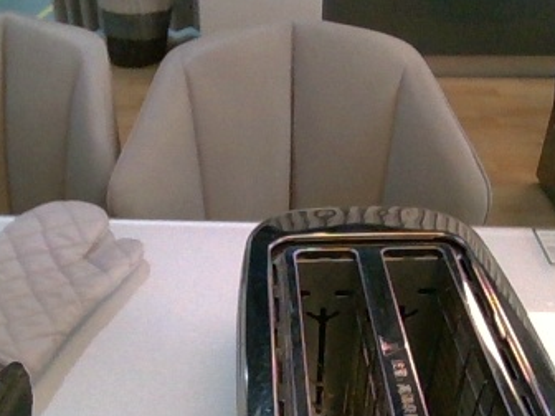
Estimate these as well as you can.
Distance of the surface at [413, 113] from the lens?
=> Maybe 90.3 centimetres.
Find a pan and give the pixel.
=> I can't see the pan here.
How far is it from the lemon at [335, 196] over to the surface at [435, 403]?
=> The camera can't see the lemon from here.
Which one is more in the foreground, the toaster at [413, 401] or the surface at [232, 80]?
=> The toaster at [413, 401], by the look of it.
Depth estimate for the surface at [344, 372], please.
=> That's 43.2 centimetres.
